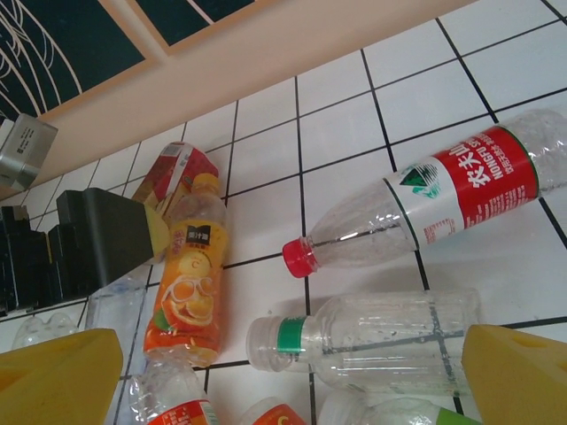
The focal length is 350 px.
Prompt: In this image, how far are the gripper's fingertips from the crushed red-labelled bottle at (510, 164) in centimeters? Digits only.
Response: 22.1

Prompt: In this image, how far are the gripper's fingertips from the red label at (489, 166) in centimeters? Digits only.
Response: 21.5

